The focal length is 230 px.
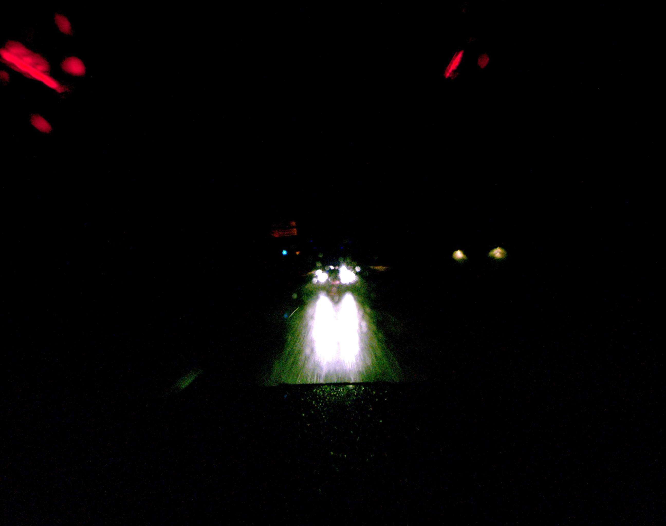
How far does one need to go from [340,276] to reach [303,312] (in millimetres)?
5925

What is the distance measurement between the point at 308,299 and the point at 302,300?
33 cm

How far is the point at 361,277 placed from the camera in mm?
26499

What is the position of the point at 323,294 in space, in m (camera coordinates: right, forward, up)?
(-0.58, 13.15, -1.64)

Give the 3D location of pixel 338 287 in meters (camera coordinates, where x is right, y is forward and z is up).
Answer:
(0.31, 16.51, -1.51)

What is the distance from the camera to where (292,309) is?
29.1ft

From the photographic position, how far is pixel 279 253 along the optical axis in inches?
2106

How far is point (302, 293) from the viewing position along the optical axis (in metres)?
13.5

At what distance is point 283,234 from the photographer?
16.8 metres

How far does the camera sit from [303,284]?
19075 mm

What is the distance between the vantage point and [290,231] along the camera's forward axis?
16762 mm

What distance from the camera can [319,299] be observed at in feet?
36.9

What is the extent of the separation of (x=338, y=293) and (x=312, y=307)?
13.0 feet

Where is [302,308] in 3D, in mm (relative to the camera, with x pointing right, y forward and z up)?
(-1235, 8997, -1649)

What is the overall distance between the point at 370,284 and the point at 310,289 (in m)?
4.86

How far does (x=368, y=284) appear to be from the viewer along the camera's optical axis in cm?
1790
